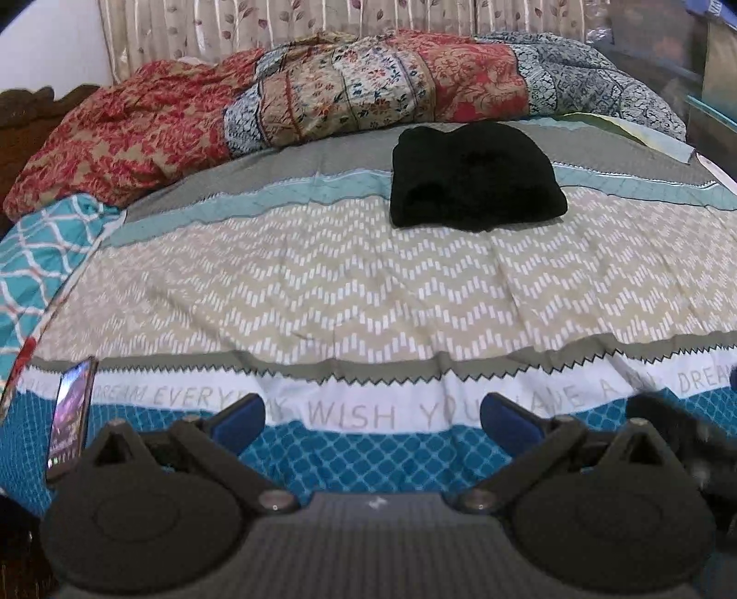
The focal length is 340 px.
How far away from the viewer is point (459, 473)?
187 millimetres

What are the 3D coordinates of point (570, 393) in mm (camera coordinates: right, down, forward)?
(135, 55, 209)

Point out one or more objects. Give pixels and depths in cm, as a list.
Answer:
- bedspread (369, 286): 31.4 cm

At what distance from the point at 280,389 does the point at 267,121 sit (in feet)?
1.82

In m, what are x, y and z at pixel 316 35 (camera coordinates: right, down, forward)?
(-0.167, -0.762, 0.690)

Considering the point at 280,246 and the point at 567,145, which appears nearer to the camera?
the point at 280,246

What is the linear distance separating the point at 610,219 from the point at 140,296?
58.3 cm

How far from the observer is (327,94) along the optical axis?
0.55 meters

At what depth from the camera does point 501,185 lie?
33.3 centimetres

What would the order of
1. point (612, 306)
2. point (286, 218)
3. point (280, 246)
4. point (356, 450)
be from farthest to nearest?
1. point (286, 218)
2. point (280, 246)
3. point (612, 306)
4. point (356, 450)

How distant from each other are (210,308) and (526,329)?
0.29 metres

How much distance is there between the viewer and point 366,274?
32.4cm

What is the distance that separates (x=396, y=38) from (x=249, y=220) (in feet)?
2.25

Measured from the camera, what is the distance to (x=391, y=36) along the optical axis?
714 millimetres

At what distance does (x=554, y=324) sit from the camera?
0.834 feet

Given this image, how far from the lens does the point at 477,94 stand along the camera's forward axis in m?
0.56

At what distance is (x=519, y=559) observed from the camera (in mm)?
43

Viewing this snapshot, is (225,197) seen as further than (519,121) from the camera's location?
No
